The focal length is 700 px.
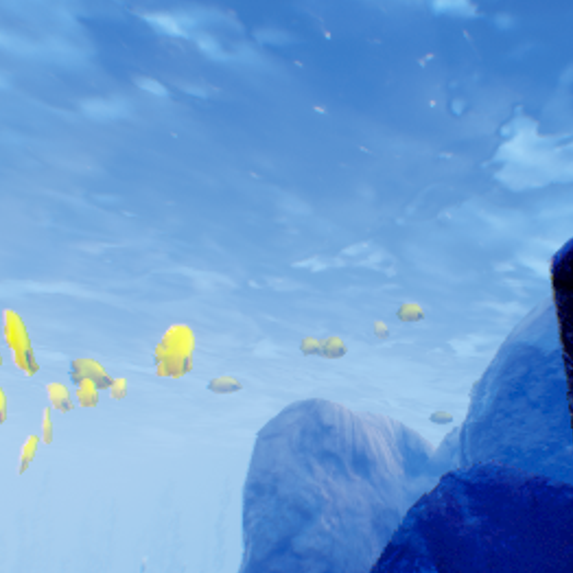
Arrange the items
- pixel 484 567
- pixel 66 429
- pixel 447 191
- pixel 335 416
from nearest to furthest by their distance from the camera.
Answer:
pixel 484 567
pixel 335 416
pixel 447 191
pixel 66 429

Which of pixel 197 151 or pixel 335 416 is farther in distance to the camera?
pixel 197 151

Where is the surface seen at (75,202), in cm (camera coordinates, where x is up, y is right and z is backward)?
(209, -555, -2055)

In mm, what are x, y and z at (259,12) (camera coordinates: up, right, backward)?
(4609, -346, -13066)

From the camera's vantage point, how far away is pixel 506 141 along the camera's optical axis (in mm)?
15764

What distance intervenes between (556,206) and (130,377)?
92.1 ft

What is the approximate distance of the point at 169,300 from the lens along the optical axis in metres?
27.6

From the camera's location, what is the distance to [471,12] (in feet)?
40.8

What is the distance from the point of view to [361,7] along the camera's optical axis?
498 inches

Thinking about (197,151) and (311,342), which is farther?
(197,151)

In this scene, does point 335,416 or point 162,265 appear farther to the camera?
point 162,265

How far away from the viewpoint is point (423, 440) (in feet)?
49.0

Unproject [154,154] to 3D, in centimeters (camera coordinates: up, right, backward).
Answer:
(297, -297, -1780)

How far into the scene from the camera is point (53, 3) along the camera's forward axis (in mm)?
13508

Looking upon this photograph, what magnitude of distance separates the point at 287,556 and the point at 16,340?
807cm

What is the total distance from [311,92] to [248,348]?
19.7 meters

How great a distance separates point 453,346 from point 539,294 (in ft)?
23.7

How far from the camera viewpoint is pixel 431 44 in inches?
523

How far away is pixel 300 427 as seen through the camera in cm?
1226

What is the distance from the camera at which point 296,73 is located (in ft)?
47.4

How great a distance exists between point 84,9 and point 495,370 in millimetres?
9511

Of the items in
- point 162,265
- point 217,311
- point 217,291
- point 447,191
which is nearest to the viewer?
point 447,191

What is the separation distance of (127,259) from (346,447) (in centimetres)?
1342
